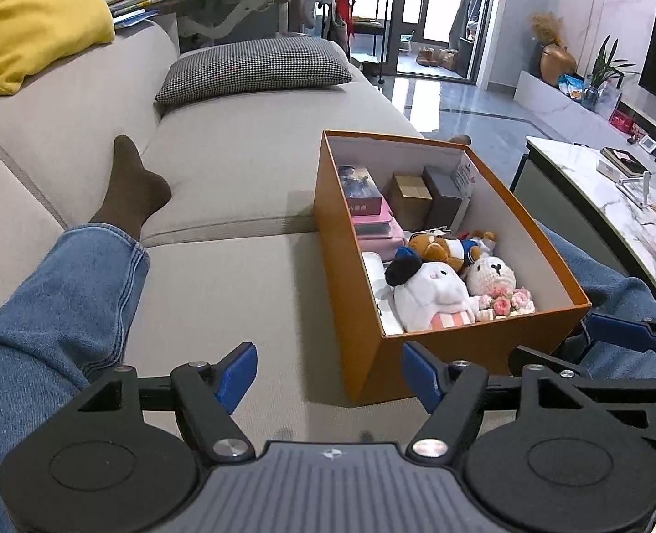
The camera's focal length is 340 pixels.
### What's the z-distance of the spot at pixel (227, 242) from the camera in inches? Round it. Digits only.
17

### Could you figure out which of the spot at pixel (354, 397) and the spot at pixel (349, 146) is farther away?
spot at pixel (349, 146)

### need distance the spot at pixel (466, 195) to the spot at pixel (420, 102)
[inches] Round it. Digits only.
72

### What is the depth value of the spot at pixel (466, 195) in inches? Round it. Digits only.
16

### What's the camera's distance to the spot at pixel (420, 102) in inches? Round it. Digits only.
76

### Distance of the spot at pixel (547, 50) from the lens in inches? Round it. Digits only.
65

